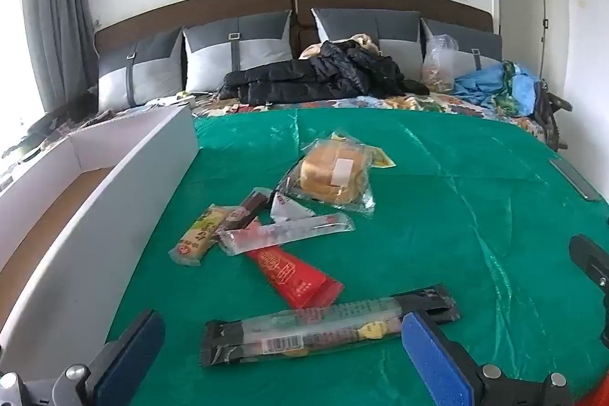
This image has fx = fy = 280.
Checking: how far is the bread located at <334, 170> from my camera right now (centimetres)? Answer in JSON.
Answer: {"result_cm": 32.2}
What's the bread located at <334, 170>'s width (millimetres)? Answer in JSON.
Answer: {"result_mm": 80}
